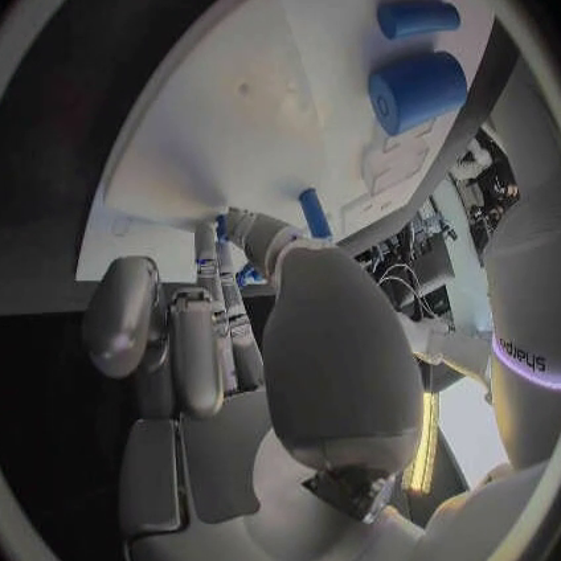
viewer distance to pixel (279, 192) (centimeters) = 13.3
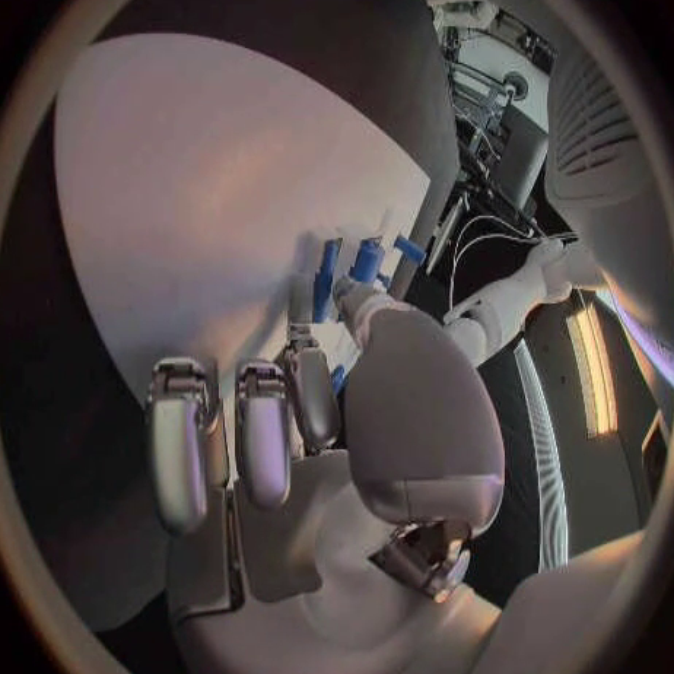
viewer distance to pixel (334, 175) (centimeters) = 10.6
